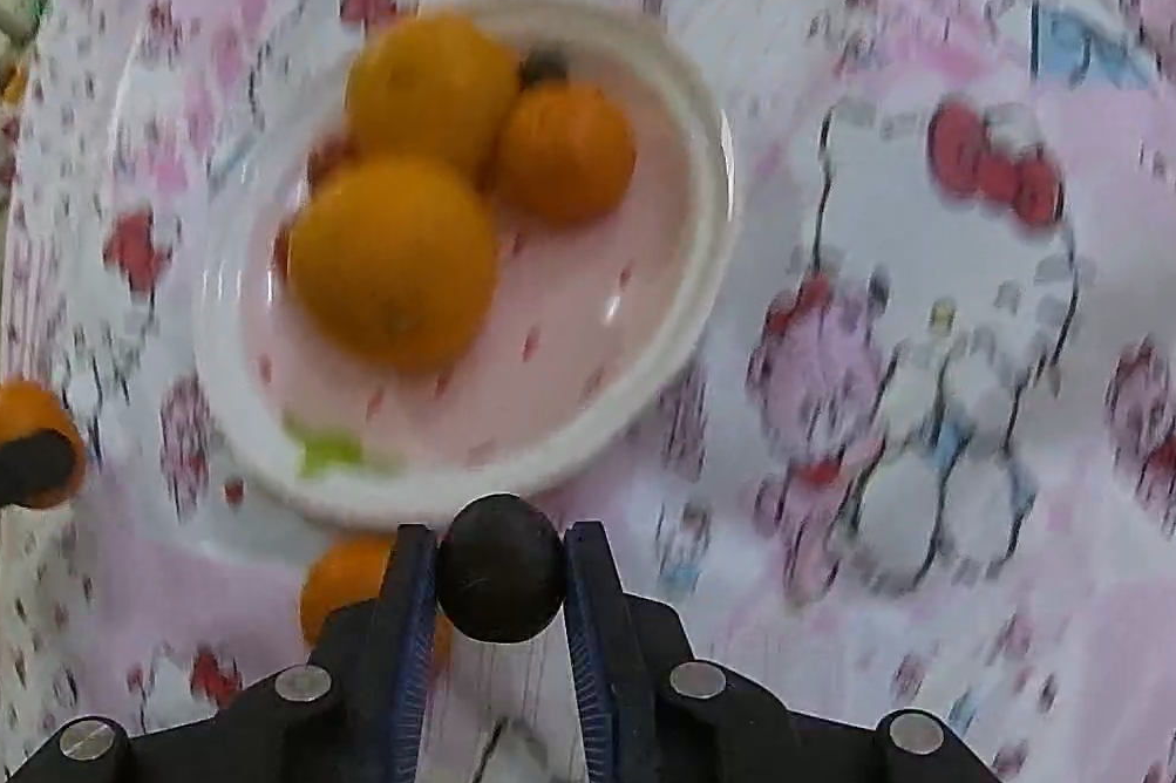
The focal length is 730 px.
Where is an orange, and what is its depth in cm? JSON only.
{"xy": [395, 247], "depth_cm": 19.7}
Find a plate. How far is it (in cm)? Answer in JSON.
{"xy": [597, 317], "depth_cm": 21.8}
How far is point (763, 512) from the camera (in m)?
0.18
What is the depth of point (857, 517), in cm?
16.1
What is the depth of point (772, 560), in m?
0.17
